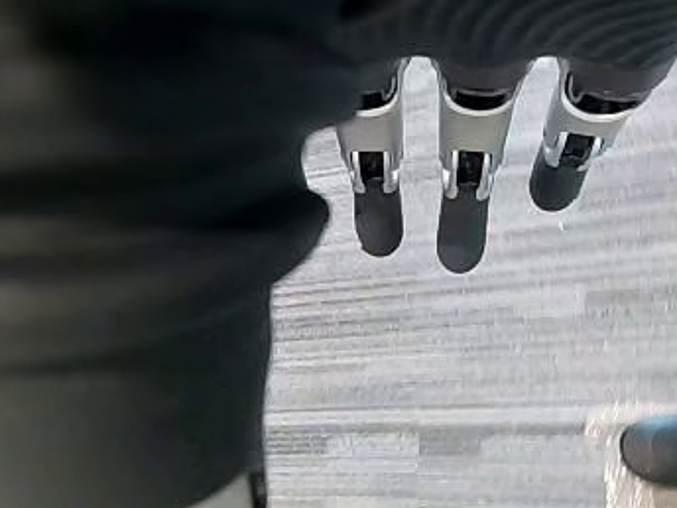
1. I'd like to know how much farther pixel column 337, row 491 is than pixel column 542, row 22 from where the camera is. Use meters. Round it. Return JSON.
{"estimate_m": 0.50}
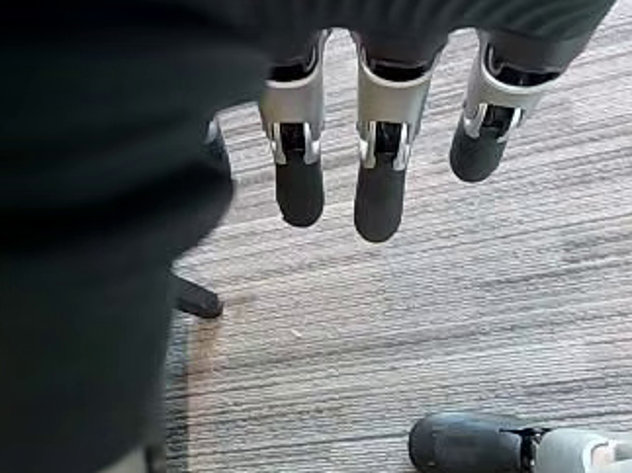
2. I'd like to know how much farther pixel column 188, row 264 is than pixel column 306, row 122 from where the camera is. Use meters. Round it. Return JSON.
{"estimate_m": 0.51}
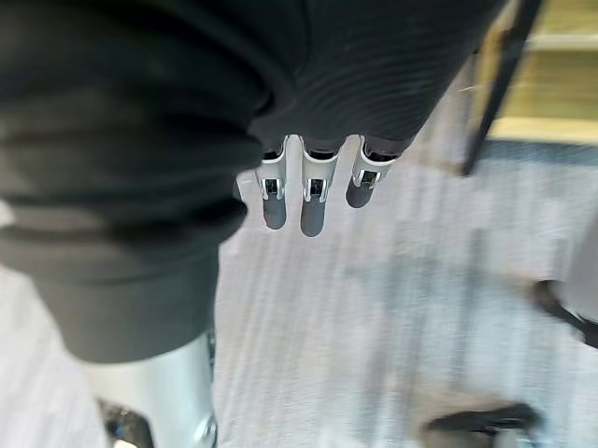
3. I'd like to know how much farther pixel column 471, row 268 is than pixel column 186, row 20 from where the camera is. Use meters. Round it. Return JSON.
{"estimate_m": 0.46}
